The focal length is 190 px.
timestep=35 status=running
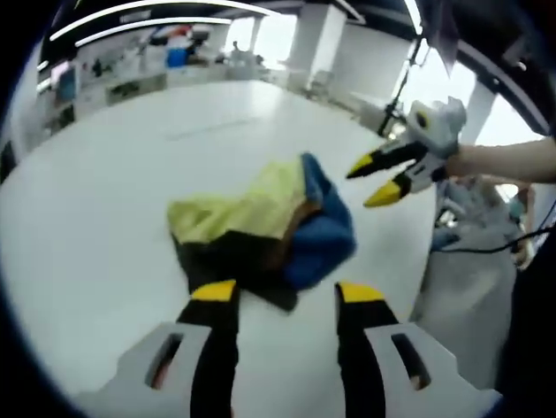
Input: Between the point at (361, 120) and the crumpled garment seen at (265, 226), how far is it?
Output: 235.0cm
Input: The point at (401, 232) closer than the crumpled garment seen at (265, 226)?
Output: No
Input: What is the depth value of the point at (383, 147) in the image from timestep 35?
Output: 22.8cm
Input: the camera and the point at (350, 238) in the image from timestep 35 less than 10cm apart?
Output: No
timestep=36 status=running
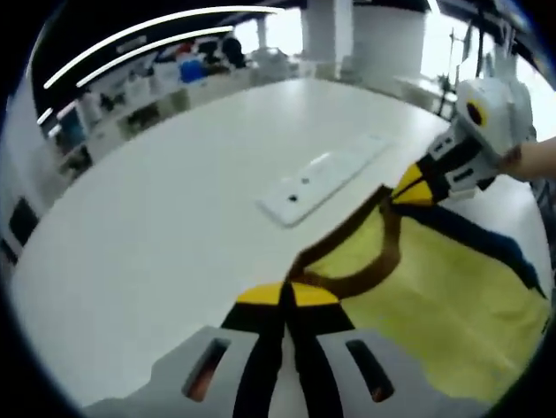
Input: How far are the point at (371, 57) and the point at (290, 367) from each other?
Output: 484.8cm
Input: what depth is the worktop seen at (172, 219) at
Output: 20.7cm
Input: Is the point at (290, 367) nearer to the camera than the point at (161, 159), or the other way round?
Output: The point at (290, 367)
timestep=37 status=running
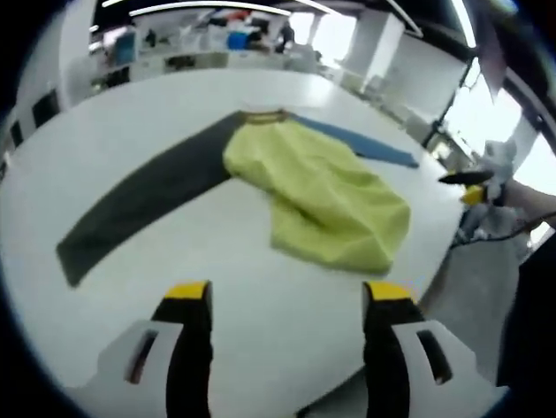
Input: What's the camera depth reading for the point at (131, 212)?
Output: 20.3cm
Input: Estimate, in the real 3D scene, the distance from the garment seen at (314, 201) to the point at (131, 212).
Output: 25.7cm
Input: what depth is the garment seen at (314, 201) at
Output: 24.8cm
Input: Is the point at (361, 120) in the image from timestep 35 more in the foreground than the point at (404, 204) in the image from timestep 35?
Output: No
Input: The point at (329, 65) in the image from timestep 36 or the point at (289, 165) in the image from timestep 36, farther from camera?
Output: The point at (329, 65) in the image from timestep 36
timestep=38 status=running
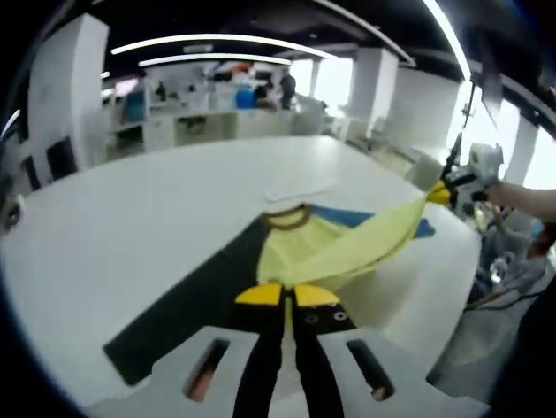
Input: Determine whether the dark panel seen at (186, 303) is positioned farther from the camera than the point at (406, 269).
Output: No
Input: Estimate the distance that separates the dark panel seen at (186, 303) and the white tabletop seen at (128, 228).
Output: 27.7cm
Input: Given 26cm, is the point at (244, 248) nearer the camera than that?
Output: No
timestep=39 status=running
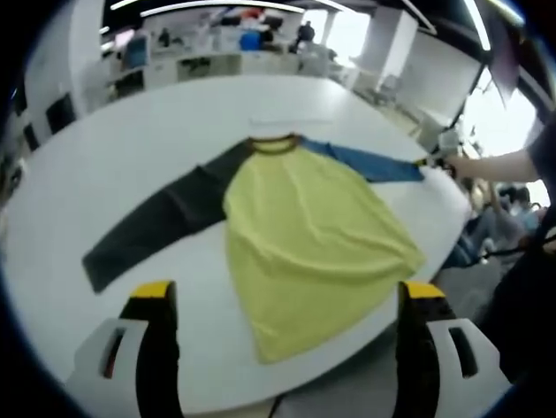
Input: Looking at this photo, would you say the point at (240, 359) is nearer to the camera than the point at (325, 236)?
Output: Yes
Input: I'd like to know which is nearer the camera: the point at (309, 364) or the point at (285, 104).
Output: The point at (309, 364)
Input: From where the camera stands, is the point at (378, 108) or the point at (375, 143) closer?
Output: The point at (375, 143)
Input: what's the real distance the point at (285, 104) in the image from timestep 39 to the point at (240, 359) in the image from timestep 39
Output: 74.7cm
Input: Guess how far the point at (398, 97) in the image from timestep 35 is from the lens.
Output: 71.2cm
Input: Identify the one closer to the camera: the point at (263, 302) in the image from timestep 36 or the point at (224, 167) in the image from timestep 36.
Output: The point at (263, 302) in the image from timestep 36
